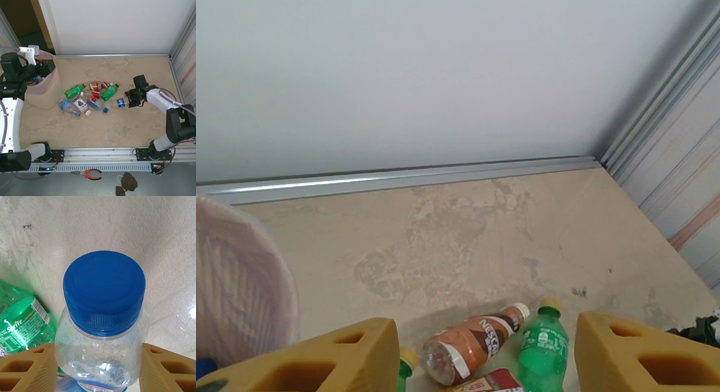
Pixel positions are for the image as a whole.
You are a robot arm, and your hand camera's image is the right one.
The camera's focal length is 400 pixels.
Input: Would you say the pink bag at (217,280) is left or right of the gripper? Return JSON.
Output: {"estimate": "left"}
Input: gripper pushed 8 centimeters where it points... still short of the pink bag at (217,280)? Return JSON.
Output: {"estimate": true}
